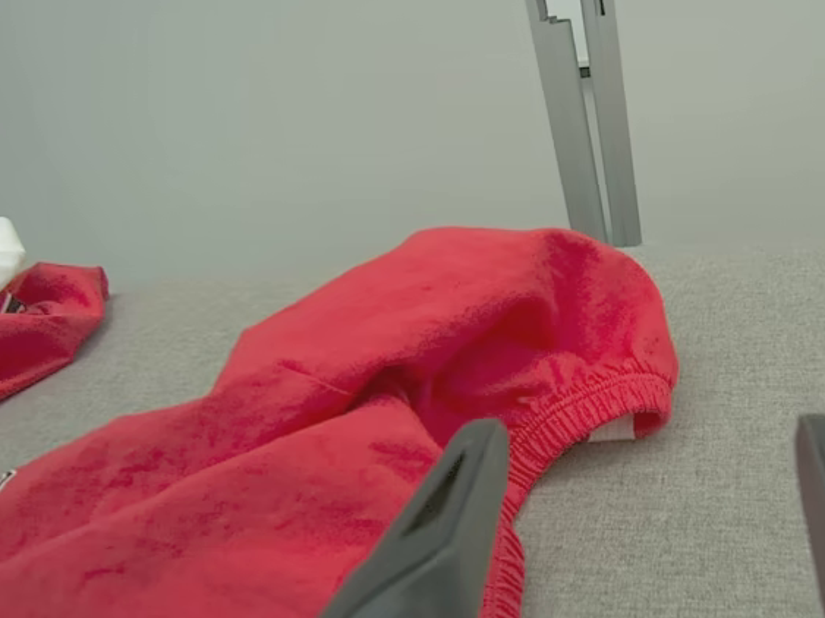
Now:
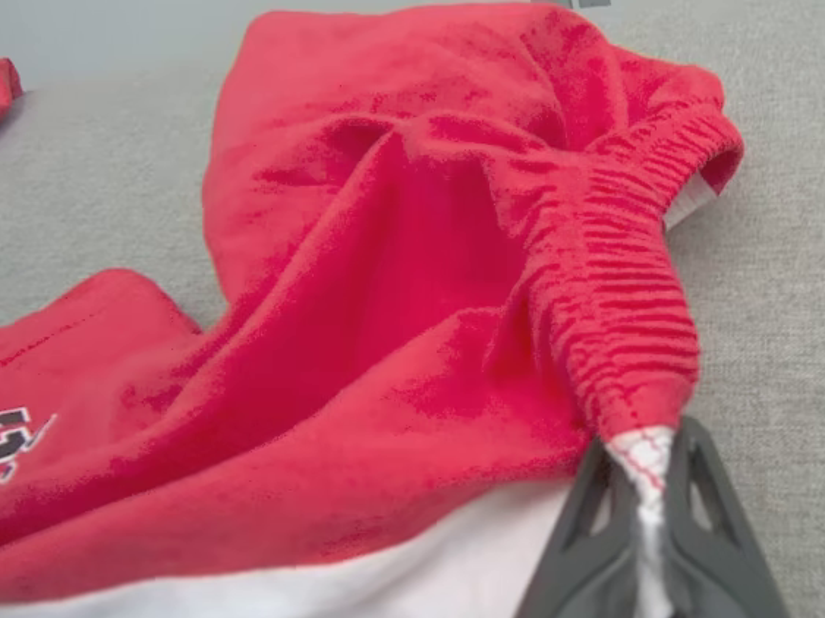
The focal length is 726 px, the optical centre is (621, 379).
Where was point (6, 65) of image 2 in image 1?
[99, 273]
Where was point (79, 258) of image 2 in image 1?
hidden
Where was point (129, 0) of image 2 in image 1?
[199, 198]
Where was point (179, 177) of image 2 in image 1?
hidden
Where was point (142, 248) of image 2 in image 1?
hidden
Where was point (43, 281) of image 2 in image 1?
hidden
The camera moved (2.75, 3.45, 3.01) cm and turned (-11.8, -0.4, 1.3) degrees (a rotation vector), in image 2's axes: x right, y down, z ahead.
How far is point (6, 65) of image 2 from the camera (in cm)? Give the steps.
Same point in image 1: (99, 273)
Lens distortion: too large to triangulate
Depth ~ 45.2 cm
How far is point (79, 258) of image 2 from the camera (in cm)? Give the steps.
Same point in image 1: hidden, so can't triangulate
Depth ~ 26.4 cm
